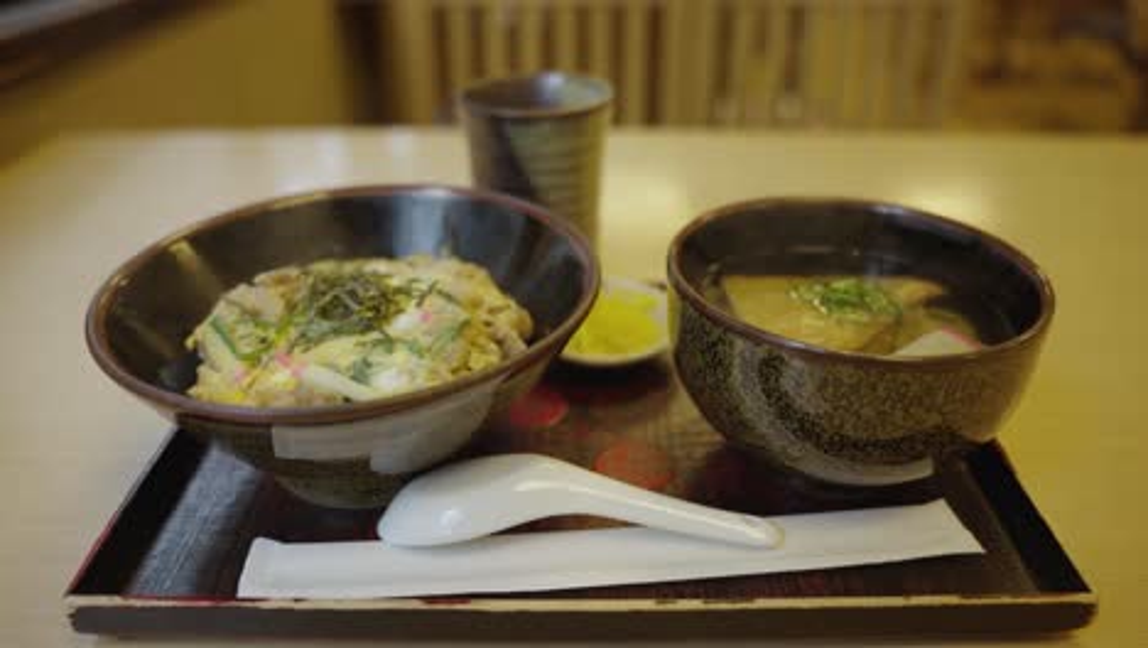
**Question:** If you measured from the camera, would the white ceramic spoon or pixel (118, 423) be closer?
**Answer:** white ceramic spoon

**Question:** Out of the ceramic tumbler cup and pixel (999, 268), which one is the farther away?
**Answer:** ceramic tumbler cup

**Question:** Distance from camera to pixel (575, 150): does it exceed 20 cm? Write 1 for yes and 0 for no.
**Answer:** 1

